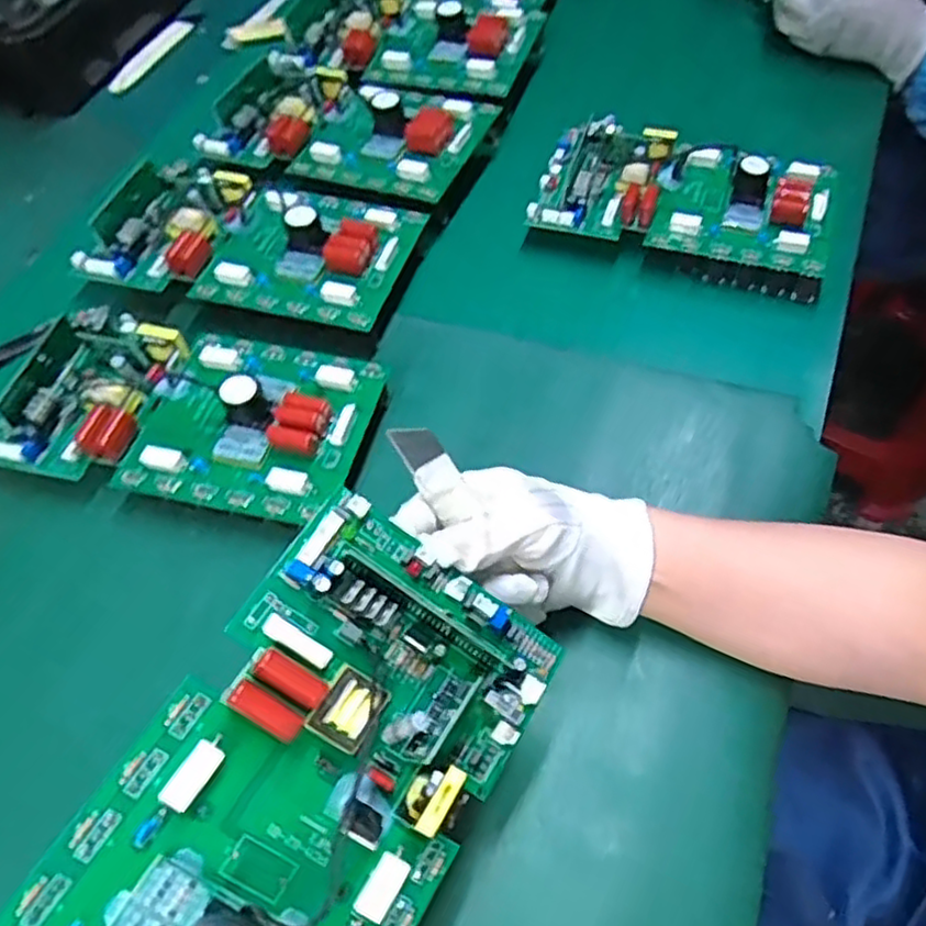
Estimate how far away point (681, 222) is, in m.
0.556
